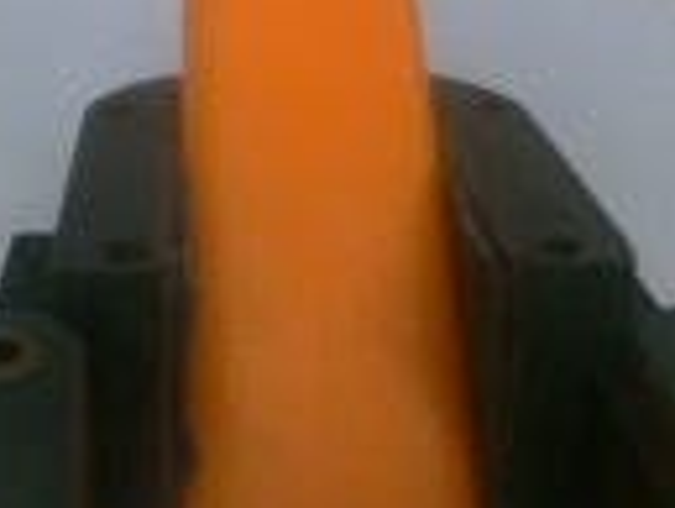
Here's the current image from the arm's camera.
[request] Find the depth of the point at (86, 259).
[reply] 76 millimetres
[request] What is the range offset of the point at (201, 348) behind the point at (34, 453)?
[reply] 20 millimetres
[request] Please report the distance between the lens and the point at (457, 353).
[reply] 83 millimetres
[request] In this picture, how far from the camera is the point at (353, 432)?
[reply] 78 millimetres
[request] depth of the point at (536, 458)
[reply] 80 millimetres
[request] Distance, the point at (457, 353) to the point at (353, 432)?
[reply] 10 millimetres
